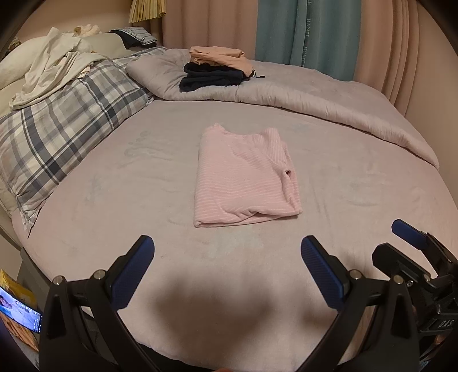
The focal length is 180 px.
**Question:** Does the pink striped garment located at (247, 181) have a width below 100mm? Yes or no?
**Answer:** no

**Question:** Given that the plaid pillow located at (88, 116) won't move, must the pink striped garment located at (247, 181) go left or right to reach it?
**Answer:** left

